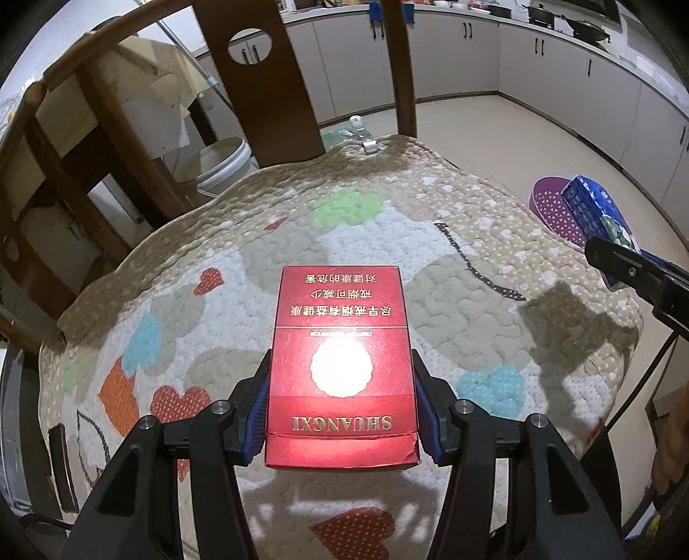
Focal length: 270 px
The white bucket at [224, 164] vs the red cigarette box at [340, 345], which is nearer the lens?
Answer:
The red cigarette box.
nearer the camera? the quilted chair cushion at [267, 241] or the spot at pixel [499, 113]
Answer:
The quilted chair cushion at [267, 241].
i need the depth for the spot at pixel [122, 288]
(in centimeters)
Answer:
28.5 centimeters.
Tell me how far into the scene the spot at pixel [448, 408] sits, measured from the camera. (in centimeters)
Answer:
7.4 centimeters.
Tell me the distance from the camera to the spot at pixel [454, 438]. (in centimeters)
Answer:
6.4 centimeters.
Along the viewing direction, how far away is the spot at pixel [265, 275] (centimeters)?
Answer:
27.0 centimeters.
I'm trying to figure out if the spot at pixel [303, 442] or the spot at pixel [495, 182] is closer to the camera. Which?
Answer:
The spot at pixel [303, 442].
What is the true 3D distance from the red cigarette box at [340, 345] to the quilted chair cushion at [267, 241] (centimeters)?
Answer:
23.6 centimeters.
